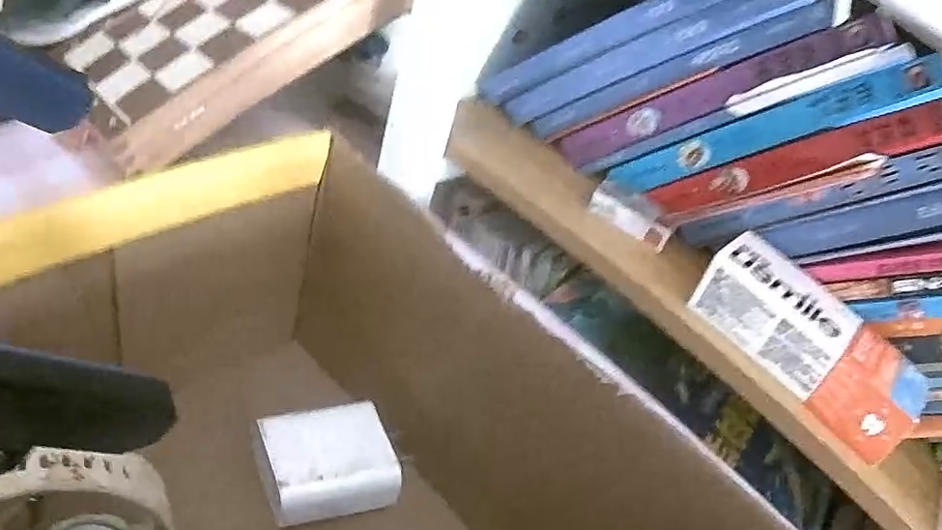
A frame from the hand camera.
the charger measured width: 0.05 m
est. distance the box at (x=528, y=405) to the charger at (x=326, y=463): 0.08 m
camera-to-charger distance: 0.28 m
